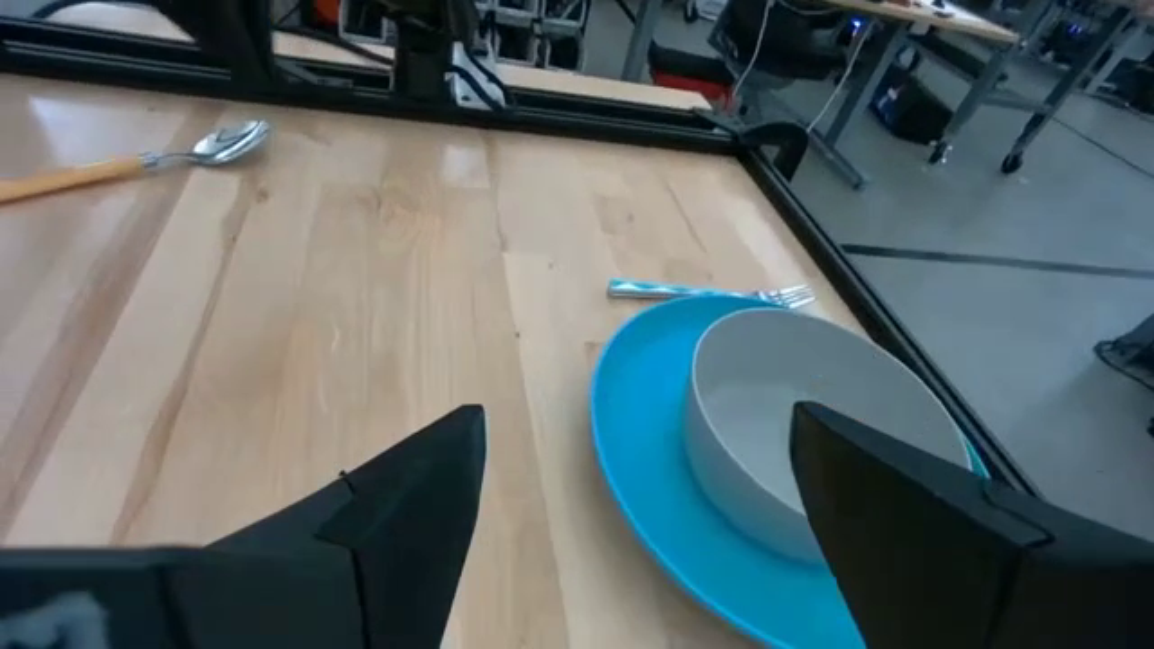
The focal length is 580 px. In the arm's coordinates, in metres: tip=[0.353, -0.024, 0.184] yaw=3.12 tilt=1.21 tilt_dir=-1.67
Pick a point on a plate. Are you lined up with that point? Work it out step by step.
Plate: at (651, 487)
Where the gripper would land if lowered vertically: below the picture
Gap right in the picture ≈ 0.065 m
Gap up in the picture ≈ 0.110 m
Picture right, in the arm's axes = (cos(yaw), sin(yaw)) = (cos(3.12), sin(3.12)) = (-1.000, 0.022)
Picture up, in the arm's axes = (-sin(yaw), cos(yaw)) = (-0.022, -1.000)
Move = gap right · picture right + gap up · picture up = 0.065 · (-1.000, 0.022) + 0.110 · (-0.022, -1.000) = (-0.067, -0.109) m
Target = tip + move = (0.353, -0.024) + (-0.067, -0.109) = (0.286, -0.133) m
Distance to move = √((-0.067)² + (-0.109)²) = 0.128 m
Lined up (within 0.02 m)? 0.128 ≥ 0.02, so no
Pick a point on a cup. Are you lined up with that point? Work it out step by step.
Cup: at (743, 406)
Where the gripper would land if lowered vertically: below the picture
Gap right in the picture ≈ 0.135 m
Gap up in the picture ≈ 0.183 m
Picture right, in the arm's axes = (cos(yaw), sin(yaw)) = (cos(3.12), sin(3.12)) = (-1.000, 0.022)
Picture up, in the arm's axes = (-sin(yaw), cos(yaw)) = (-0.022, -1.000)
Move = gap right · picture right + gap up · picture up = 0.135 · (-1.000, 0.022) + 0.183 · (-0.022, -1.000) = (-0.139, -0.180) m
Target = tip + move = (0.353, -0.024) + (-0.139, -0.180) = (0.214, -0.204) m
Distance to move = √((-0.139)² + (-0.180)²) = 0.227 m
Lined up (within 0.02 m)? 0.227 ≥ 0.02, so no
